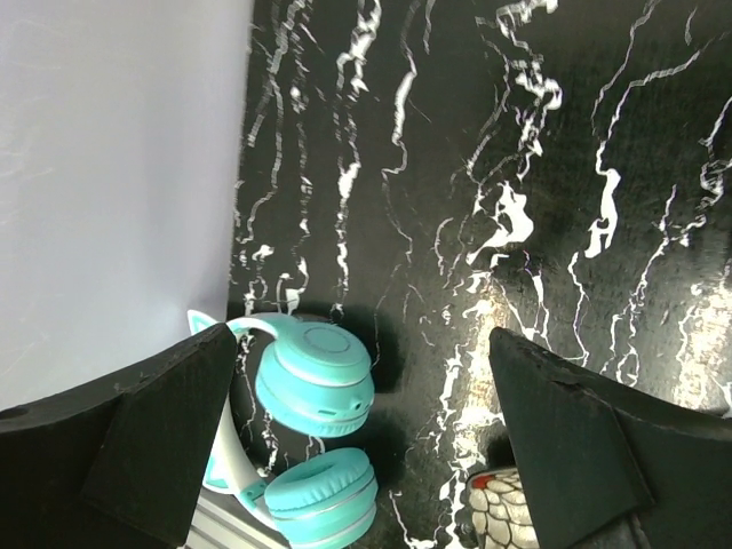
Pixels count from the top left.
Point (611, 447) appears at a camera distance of 7.7 cm.
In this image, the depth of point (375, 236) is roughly 33.5 cm.
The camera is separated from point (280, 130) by 36.4 cm.
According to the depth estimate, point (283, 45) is 35.3 cm from the camera.
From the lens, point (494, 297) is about 30.0 cm away.
